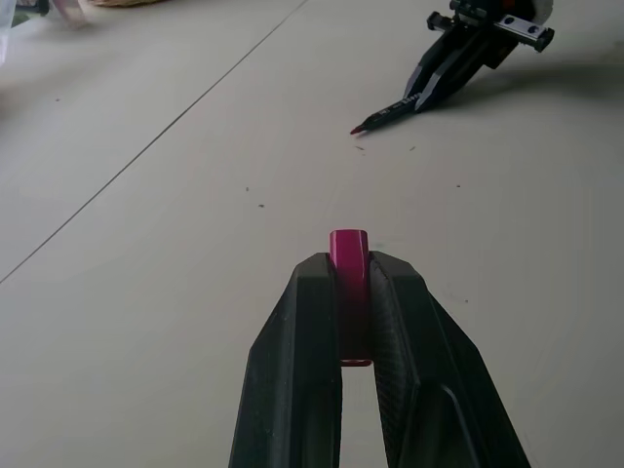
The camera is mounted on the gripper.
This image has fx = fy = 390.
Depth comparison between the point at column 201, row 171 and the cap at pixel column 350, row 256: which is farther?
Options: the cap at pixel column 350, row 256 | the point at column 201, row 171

the point at column 201, row 171

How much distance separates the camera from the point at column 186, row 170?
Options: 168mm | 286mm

286mm

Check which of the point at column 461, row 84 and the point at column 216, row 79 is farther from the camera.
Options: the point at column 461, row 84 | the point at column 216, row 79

the point at column 216, row 79

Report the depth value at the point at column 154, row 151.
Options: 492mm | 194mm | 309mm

309mm

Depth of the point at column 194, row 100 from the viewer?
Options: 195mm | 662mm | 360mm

360mm

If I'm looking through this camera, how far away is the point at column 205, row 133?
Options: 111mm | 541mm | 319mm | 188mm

319mm

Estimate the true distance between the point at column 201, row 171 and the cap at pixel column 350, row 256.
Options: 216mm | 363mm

216mm

